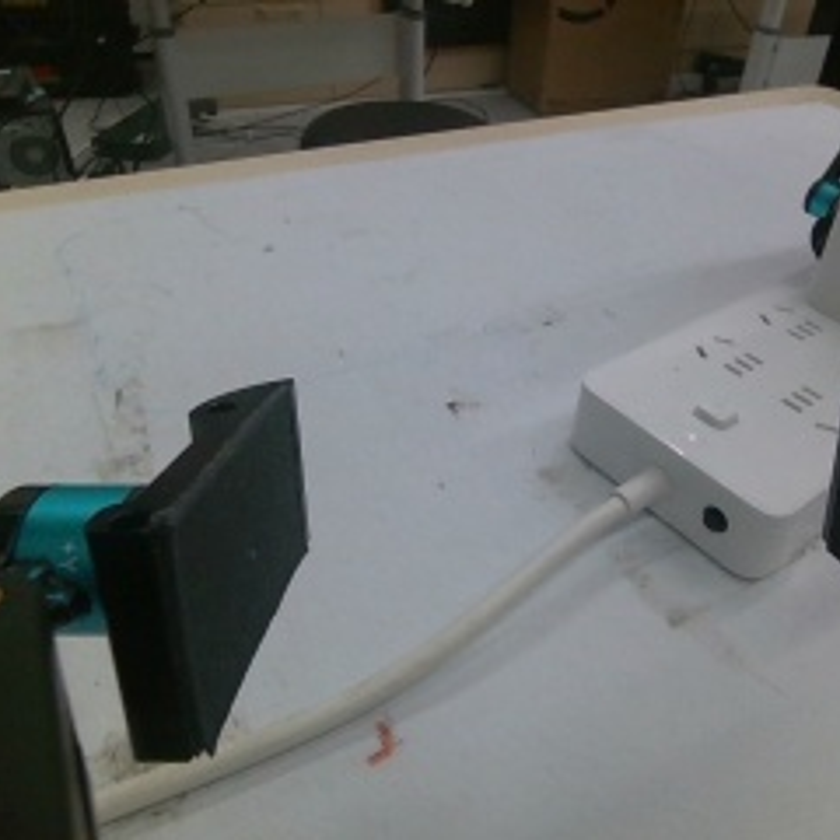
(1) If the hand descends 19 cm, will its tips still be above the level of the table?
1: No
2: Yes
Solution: 1
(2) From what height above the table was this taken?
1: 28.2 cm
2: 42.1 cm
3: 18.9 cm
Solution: 3
